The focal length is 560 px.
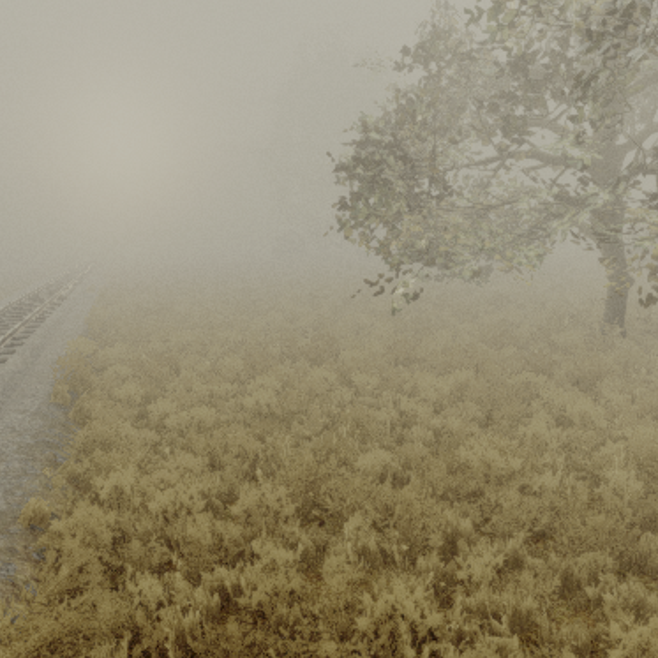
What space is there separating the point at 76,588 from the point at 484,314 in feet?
50.7

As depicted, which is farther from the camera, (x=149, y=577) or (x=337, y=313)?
(x=337, y=313)

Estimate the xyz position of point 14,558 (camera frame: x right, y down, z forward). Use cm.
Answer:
(-294, 215, 485)

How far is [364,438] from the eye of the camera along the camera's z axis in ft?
27.4

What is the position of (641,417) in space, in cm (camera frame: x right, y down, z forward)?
(464, 137, 930)

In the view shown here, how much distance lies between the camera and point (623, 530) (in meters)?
5.56

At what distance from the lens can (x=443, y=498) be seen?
21.8 feet

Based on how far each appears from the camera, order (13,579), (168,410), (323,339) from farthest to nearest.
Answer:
(323,339) > (168,410) > (13,579)

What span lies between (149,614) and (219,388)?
5.95m

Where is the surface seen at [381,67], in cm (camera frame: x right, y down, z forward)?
(139, -755, 1705)

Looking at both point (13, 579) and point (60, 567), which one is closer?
point (13, 579)

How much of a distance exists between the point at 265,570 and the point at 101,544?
1.63 metres

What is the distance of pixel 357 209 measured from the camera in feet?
37.4

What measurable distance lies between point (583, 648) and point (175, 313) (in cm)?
1804

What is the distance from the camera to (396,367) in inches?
472

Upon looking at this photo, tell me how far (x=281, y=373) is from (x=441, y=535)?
5.64 m

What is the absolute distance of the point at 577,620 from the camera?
4.55m

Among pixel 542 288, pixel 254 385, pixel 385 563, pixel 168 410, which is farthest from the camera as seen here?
pixel 542 288

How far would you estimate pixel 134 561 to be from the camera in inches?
201

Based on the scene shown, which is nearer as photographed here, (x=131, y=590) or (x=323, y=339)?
(x=131, y=590)

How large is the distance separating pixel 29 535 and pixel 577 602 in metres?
5.14
